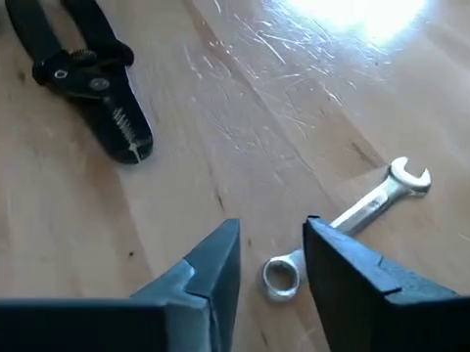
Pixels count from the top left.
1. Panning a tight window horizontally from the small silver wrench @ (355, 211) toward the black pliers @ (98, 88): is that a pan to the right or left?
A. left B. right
A.
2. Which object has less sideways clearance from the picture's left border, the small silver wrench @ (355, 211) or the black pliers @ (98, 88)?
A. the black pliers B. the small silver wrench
A.
